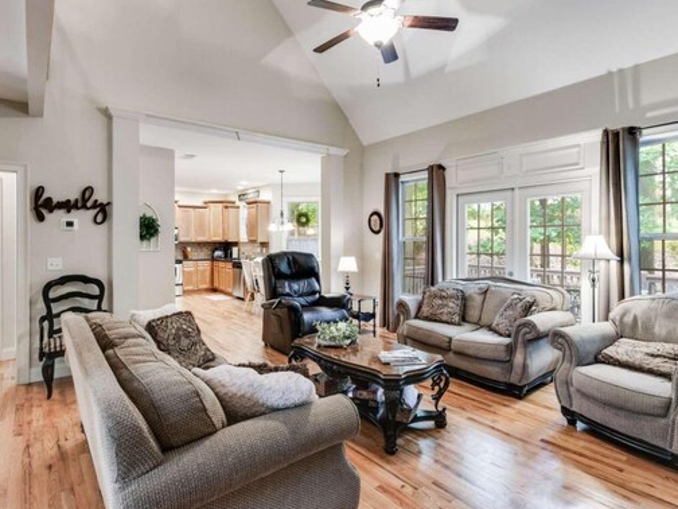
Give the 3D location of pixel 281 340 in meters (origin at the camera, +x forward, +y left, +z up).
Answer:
(4.78, 0.68, -1.01)

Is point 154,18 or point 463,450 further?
point 154,18

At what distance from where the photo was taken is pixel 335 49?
16.4ft

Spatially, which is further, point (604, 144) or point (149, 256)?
point (149, 256)

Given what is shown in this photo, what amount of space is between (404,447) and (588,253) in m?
2.34

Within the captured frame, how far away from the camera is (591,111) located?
382cm

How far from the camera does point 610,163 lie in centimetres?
362

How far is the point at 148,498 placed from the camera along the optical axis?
4.01ft

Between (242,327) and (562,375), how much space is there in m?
4.56

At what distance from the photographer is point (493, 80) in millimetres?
4342

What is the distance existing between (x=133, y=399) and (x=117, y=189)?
3.34 metres

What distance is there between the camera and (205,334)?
5802mm

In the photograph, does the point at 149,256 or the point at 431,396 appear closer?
the point at 431,396

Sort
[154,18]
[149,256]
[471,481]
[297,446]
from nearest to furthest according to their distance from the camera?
[297,446], [471,481], [154,18], [149,256]

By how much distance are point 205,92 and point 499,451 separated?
4.69 meters

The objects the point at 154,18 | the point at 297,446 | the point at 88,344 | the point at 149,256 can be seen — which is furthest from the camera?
the point at 149,256

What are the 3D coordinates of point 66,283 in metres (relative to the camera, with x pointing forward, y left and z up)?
(3.97, 2.70, -0.28)

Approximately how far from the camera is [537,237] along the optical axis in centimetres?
448

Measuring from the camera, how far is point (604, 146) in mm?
3659

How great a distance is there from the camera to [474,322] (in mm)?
4284

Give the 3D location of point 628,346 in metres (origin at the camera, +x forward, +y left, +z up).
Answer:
(2.93, -2.11, -0.67)

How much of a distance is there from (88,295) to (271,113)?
122 inches

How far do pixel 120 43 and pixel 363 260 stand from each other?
13.8ft
